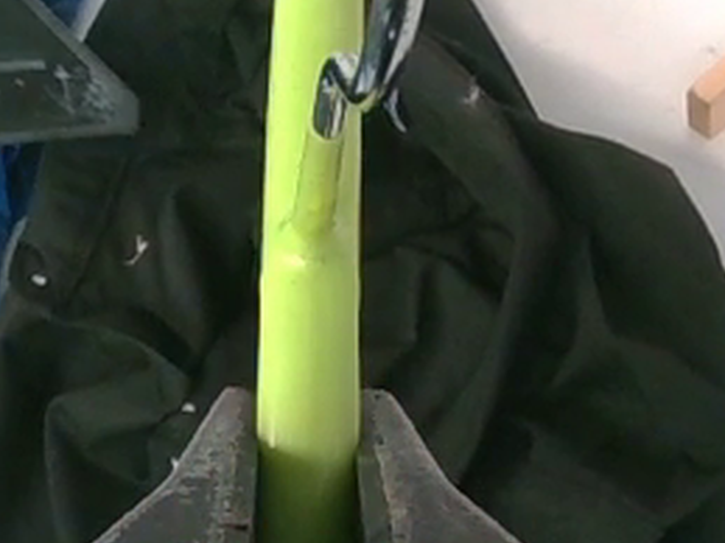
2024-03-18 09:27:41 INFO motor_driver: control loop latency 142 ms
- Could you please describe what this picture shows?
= A glossy yellow-green tube with a shiny, curved metal piece near its top stands between two dark gripper jaws, above crumpled dark cloth, with part of a wooden block on a pale surface at the right.
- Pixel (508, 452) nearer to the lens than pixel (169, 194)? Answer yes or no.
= Yes.
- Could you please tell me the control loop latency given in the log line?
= 142 ms
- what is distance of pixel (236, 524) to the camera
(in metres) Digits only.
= 0.096
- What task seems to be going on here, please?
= The gripper seems to be grasping or handling a yellow-green tube.
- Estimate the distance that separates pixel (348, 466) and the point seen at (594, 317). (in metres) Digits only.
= 0.202
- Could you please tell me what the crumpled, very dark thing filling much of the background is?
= A piece of dark fabric.
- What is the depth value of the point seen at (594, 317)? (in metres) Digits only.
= 0.311
